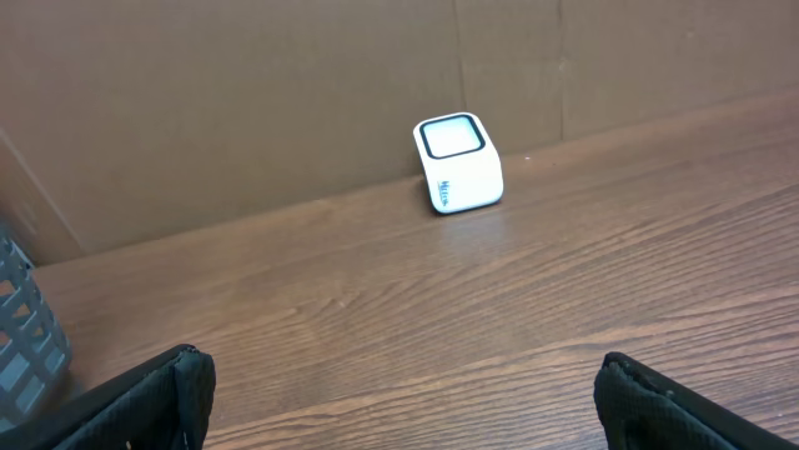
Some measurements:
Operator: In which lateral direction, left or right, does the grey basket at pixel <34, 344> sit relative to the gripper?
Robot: left
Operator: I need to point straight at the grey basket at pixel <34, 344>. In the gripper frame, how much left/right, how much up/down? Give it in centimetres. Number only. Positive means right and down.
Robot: -27.8, 14.2
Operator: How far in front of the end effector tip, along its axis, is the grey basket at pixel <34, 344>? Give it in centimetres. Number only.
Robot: 16.2
